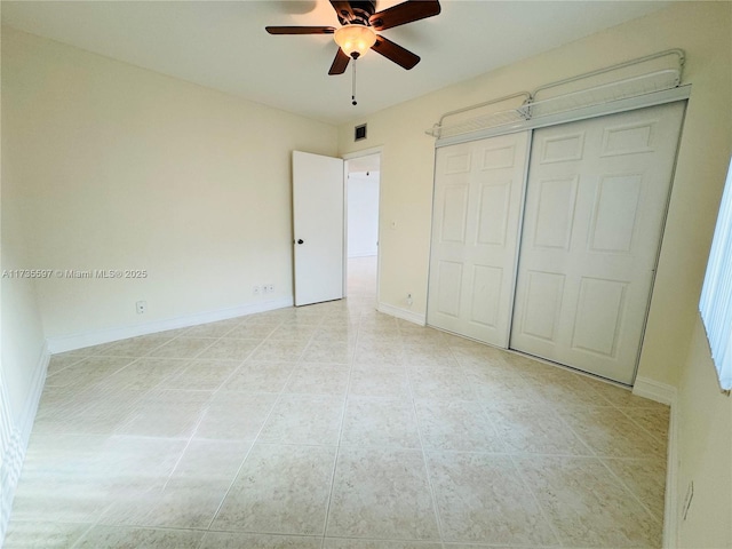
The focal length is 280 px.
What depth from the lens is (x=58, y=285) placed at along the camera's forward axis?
8.18 feet

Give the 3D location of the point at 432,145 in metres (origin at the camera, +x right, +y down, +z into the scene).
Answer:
(0.73, -1.40, 3.11)

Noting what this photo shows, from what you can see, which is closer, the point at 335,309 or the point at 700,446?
the point at 700,446

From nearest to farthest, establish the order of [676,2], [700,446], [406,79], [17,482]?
[700,446] < [17,482] < [676,2] < [406,79]

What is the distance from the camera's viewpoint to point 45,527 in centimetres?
111

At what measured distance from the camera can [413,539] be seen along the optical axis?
1107 millimetres

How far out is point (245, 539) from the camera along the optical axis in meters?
1.10

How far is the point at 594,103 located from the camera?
208 cm

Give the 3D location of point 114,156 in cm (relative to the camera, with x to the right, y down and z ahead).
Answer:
(-232, -109, 263)

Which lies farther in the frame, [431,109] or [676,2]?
[431,109]

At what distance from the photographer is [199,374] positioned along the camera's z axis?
2258mm

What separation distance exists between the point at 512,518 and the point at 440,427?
57cm

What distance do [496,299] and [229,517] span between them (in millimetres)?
2564

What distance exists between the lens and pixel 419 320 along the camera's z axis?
3.46m

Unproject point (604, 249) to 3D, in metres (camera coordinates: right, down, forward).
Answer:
(1.80, -0.19, 2.15)

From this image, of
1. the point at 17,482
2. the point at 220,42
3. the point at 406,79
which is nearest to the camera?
the point at 17,482

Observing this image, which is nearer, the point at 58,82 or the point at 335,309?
the point at 58,82

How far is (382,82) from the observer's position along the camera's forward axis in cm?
286

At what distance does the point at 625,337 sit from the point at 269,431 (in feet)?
8.42

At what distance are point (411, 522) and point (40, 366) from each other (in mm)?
2797

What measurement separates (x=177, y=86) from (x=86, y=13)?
930 mm

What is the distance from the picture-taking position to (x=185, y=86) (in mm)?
2939

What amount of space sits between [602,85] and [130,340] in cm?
457
